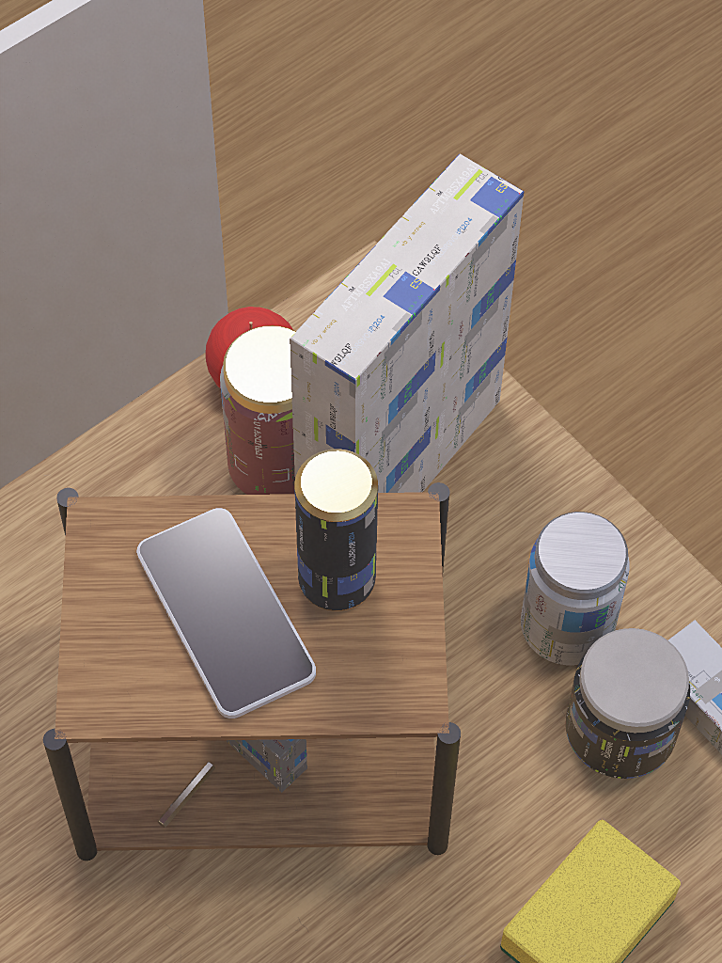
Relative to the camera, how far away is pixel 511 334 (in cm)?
274.8

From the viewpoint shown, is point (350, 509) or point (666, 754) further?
point (666, 754)

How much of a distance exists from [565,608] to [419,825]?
19.4 centimetres

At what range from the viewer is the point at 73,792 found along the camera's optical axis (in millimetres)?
1508

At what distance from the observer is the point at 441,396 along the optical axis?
5.507ft

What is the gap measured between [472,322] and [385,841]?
39.1 centimetres

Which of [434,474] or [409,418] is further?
[434,474]

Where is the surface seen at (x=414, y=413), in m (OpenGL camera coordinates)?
(0.040, 0.051, -1.644)

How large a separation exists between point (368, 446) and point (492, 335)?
0.169m

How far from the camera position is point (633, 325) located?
275.5 centimetres

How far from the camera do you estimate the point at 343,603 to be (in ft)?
4.850

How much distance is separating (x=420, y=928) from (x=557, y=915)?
0.104 m

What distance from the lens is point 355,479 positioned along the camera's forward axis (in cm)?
138.9

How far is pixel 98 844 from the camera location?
1621mm

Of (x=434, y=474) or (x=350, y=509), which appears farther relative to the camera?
(x=434, y=474)

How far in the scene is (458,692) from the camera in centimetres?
169.1

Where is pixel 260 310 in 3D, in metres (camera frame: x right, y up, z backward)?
(-0.082, 0.139, -1.787)
